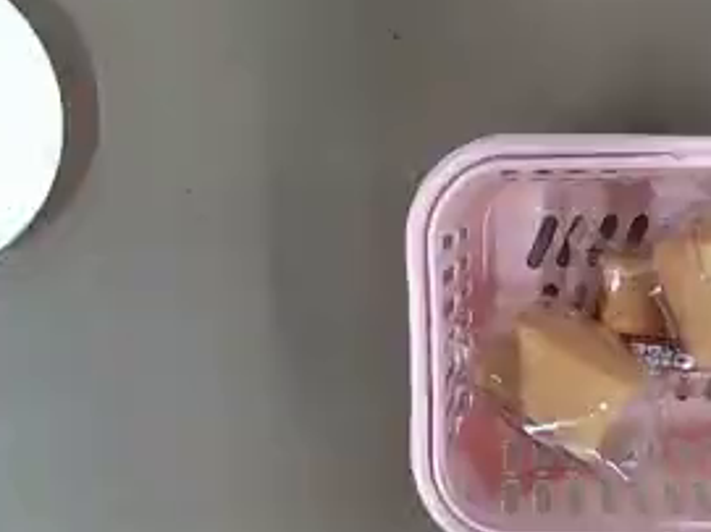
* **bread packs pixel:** (709, 310)
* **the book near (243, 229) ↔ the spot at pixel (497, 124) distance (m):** not found
